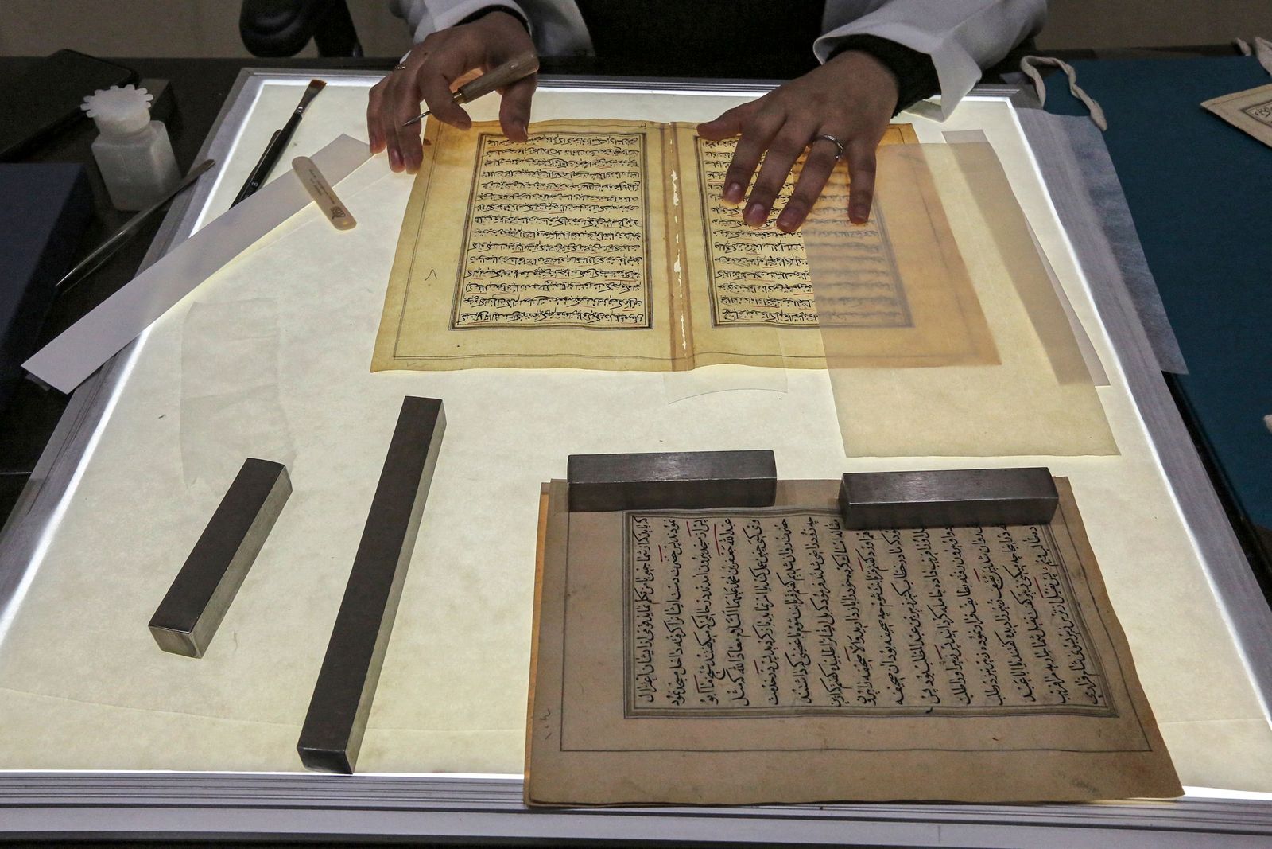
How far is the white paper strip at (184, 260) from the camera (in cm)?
85.3
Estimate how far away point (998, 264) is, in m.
0.809
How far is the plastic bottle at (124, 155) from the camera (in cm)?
94.3
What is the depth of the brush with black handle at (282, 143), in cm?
100.1
